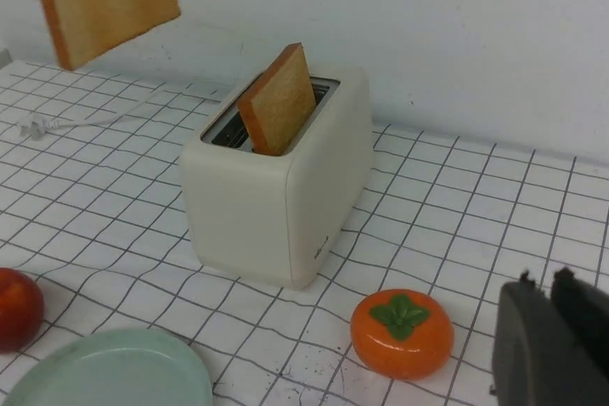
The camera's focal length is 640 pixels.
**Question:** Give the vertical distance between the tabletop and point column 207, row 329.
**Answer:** 0.0 cm

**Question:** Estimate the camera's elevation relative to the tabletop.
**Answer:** 48.2 cm

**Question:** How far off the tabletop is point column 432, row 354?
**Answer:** 4.3 cm

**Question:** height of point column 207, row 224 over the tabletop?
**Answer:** 8.3 cm

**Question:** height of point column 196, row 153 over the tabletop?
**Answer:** 16.0 cm

